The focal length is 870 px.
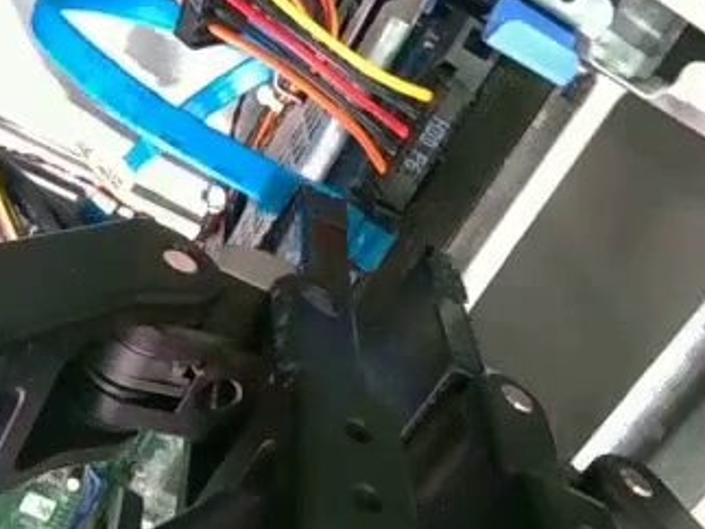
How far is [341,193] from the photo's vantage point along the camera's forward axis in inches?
6.77

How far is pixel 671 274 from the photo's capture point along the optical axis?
0.689 ft

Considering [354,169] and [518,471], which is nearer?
[518,471]

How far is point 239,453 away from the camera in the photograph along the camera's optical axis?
0.351ft

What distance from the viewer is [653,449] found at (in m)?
0.176

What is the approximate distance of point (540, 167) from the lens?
169 millimetres

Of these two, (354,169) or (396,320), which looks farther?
(354,169)

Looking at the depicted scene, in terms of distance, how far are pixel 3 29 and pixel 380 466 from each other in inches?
10.32

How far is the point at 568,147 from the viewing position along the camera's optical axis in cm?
16.8

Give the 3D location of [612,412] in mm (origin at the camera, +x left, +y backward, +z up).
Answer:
(-54, -181, -31)

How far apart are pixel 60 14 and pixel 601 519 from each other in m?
0.133

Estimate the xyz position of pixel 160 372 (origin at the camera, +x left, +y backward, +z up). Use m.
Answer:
(0.024, -0.107, -0.014)

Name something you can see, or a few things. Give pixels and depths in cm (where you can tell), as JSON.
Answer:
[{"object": "blue data cable", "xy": [118, 86]}, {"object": "red-and-yellow power lead", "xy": [291, 38], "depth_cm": 15.8}]

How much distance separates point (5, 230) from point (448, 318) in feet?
0.534

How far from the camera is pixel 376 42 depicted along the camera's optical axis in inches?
6.54

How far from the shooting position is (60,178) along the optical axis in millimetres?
265

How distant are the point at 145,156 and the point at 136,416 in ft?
0.511

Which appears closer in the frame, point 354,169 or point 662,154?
point 354,169
